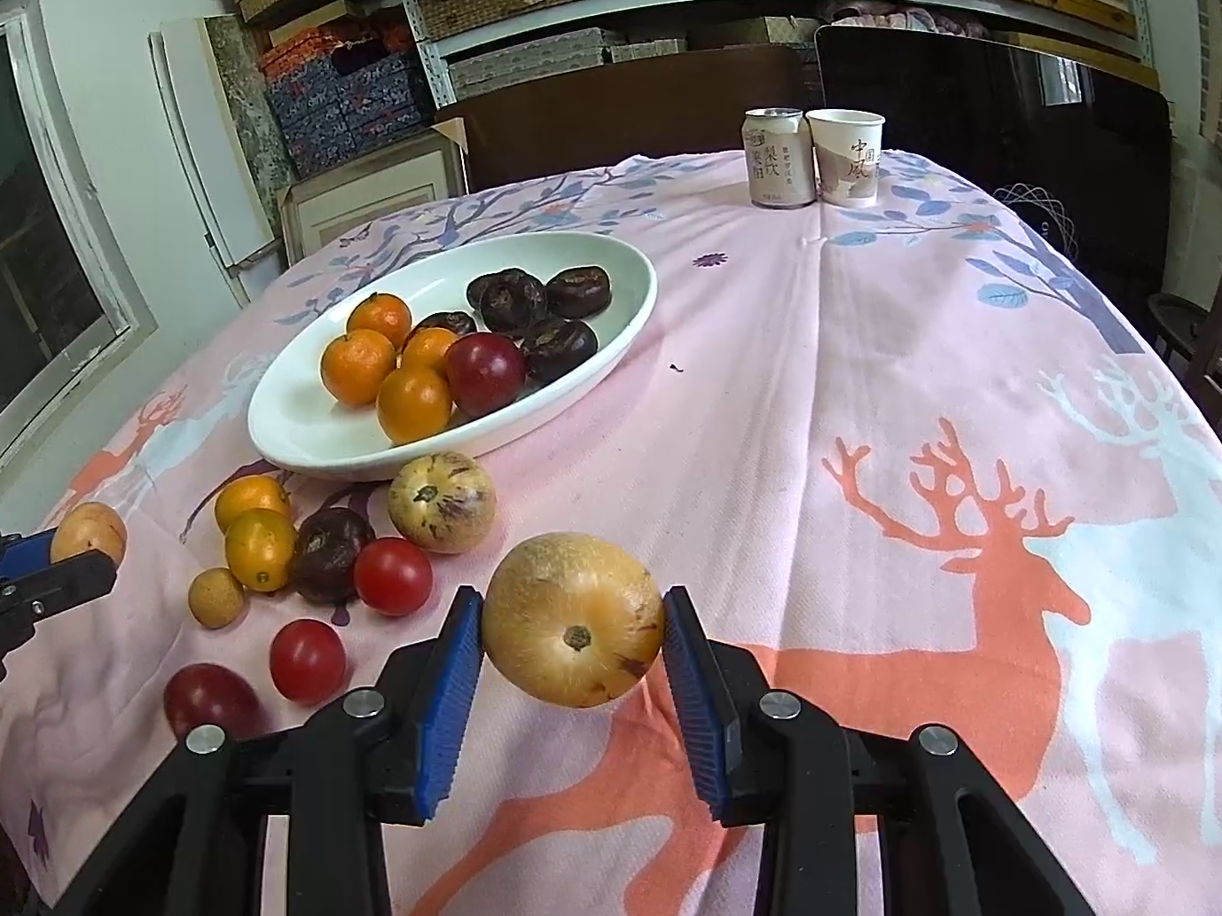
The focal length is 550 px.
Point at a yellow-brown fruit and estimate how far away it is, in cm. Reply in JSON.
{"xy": [573, 620], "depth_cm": 11.0}
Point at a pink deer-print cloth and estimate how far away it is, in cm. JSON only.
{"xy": [925, 436], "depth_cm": 19.3}
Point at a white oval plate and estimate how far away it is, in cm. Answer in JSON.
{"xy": [287, 427], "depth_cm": 29.6}
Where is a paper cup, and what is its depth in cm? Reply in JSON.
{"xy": [845, 157], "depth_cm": 37.2}
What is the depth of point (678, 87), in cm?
98.9
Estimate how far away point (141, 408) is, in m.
0.442
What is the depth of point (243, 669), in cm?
18.6
